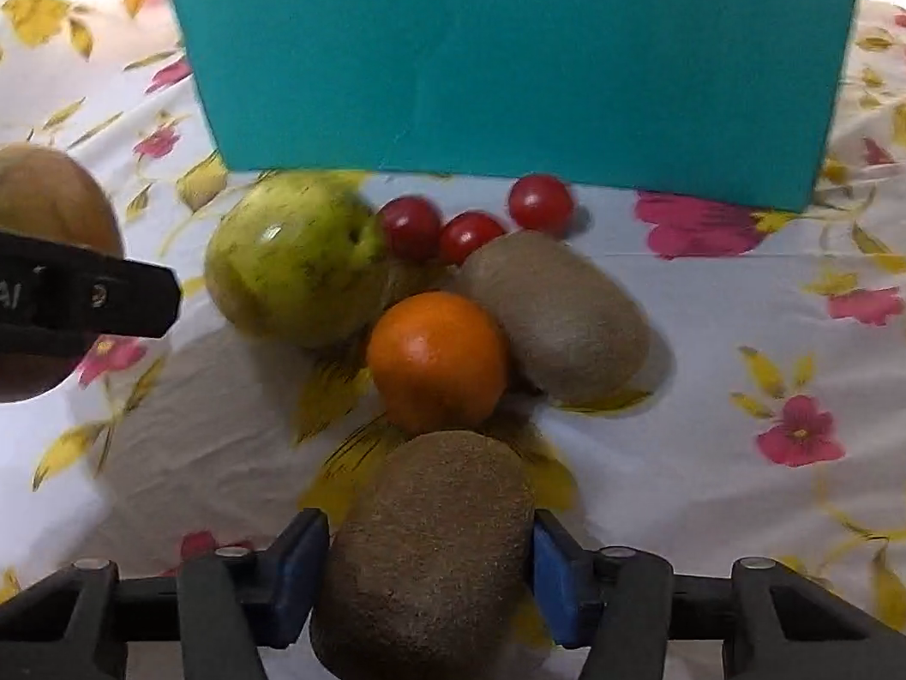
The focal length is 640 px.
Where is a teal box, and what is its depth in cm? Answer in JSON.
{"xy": [517, 59], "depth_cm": 22.7}
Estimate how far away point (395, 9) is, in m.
0.220
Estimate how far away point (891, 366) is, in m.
0.189
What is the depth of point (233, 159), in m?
0.300
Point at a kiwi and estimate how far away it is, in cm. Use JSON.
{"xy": [427, 556], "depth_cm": 10.9}
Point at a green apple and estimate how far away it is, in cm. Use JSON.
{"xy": [292, 261], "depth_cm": 18.1}
